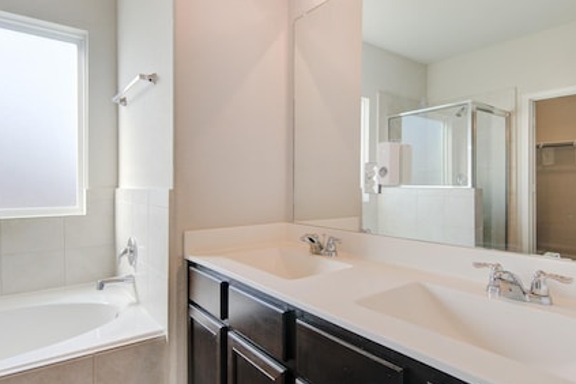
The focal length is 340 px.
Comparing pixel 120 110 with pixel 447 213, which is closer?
pixel 447 213

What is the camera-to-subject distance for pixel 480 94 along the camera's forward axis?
1.11 m

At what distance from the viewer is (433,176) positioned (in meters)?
1.27

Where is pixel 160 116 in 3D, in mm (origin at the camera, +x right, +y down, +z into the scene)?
(-618, -369, 1680)

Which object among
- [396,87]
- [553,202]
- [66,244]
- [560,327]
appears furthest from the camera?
[66,244]

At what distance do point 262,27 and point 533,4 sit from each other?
4.07 feet

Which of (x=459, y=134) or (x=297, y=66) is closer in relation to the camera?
(x=459, y=134)

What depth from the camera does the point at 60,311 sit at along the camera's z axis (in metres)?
1.96

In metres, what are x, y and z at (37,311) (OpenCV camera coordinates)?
(-1.37, 0.65, 1.92)

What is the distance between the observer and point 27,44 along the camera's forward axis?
7.09 feet

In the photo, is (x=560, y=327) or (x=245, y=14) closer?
(x=560, y=327)

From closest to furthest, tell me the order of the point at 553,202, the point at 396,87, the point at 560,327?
the point at 560,327 → the point at 553,202 → the point at 396,87

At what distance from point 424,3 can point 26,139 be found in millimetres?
2325

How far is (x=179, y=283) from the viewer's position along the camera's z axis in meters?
1.58

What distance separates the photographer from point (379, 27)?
1452 millimetres

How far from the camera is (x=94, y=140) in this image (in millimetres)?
2299

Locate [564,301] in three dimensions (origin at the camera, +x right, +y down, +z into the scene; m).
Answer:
(0.72, 0.28, 0.86)

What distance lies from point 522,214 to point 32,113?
103 inches

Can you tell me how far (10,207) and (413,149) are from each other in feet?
7.49

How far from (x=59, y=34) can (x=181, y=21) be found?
122 cm

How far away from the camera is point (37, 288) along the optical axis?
2097mm

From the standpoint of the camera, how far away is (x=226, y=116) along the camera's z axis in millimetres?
1696

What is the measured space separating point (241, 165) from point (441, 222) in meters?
0.99
